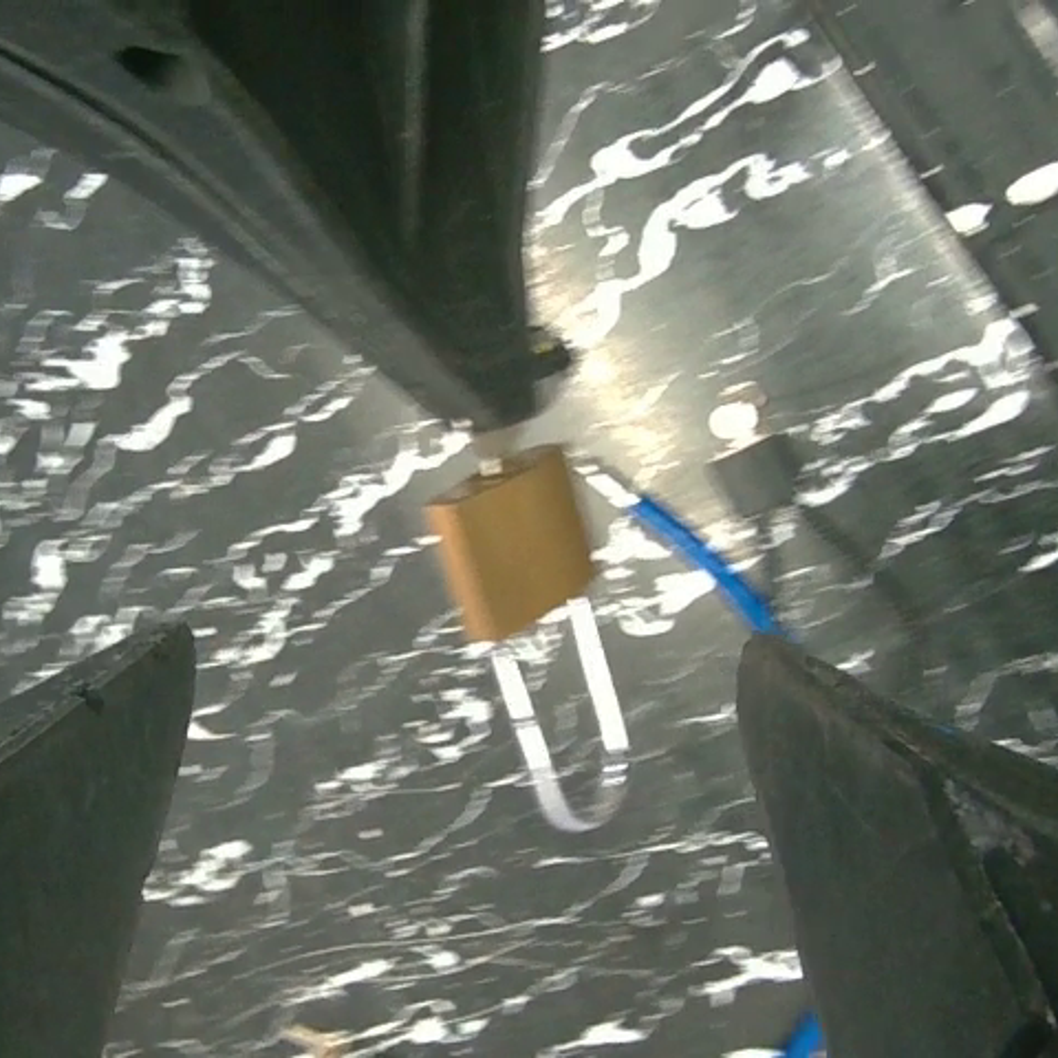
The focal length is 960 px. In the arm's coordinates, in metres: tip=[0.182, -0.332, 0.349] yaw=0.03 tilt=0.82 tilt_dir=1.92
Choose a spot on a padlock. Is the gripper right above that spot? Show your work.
Padlock: pixel (508, 519)
Where the gripper would land: (478, 638)
Offset right in the image ≈ 0.004 m
Offset up in the image ≈ 0.019 m
Image right, in the arm's axes = (cos(yaw), sin(yaw)) = (cos(0.03), sin(0.03)) = (1.000, 0.030)
Image up, in the arm's axes = (-sin(yaw), cos(yaw)) = (-0.030, 1.000)
Move = offset right × image right + offset up × image up = 0.004 × (1.000, 0.030) + 0.019 × (-0.030, 1.000) = (0.003, 0.019) m
Goal = tip + move = (0.182, -0.332) + (0.003, 0.019) = (0.185, -0.313) m
Distance to move = √(0.003² + 0.019²) = 0.019 m
Lined up (within 0.02 m)? 0.019 < 0.02, so yes
